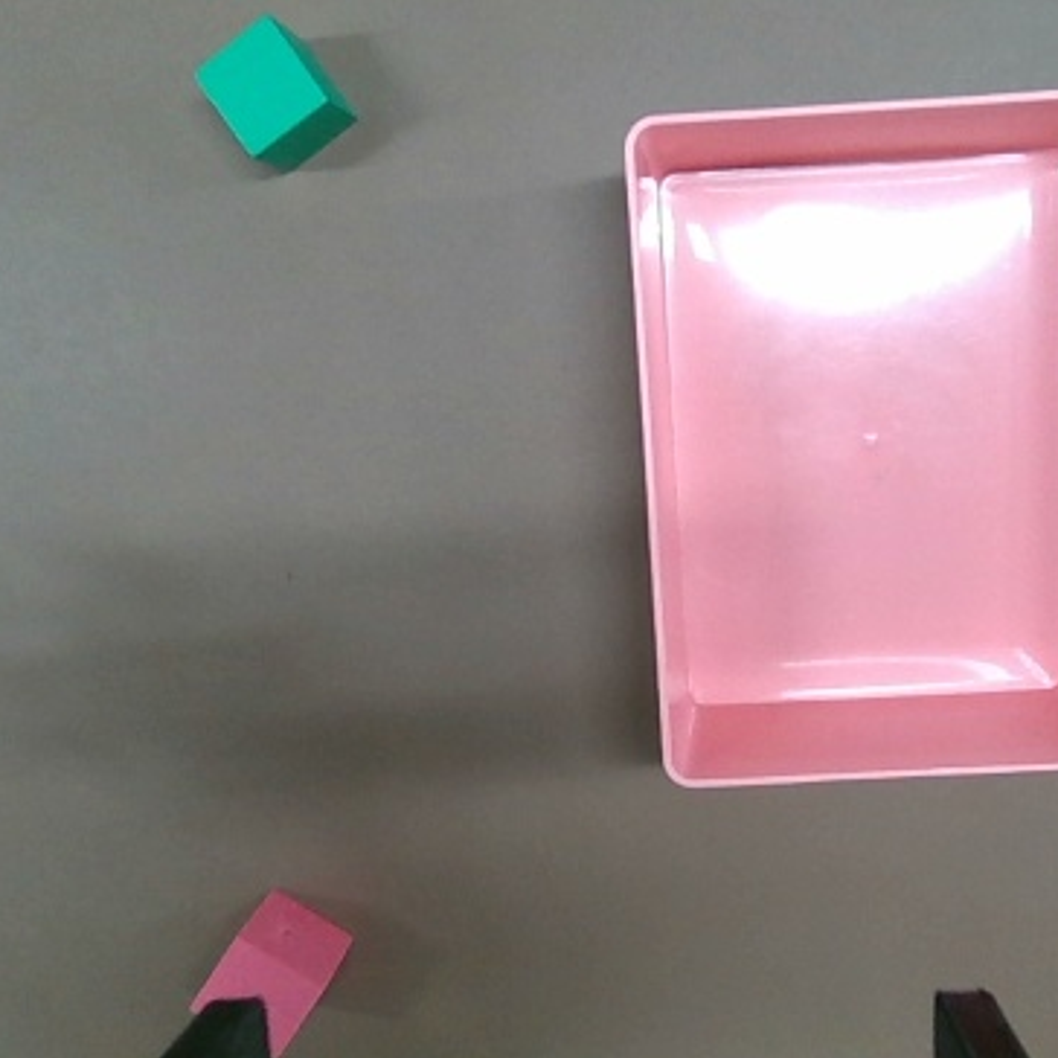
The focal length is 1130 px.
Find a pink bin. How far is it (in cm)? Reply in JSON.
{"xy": [893, 297], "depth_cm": 61.0}
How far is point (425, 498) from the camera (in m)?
0.644
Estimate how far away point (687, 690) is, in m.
0.644
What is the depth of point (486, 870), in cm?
69.6
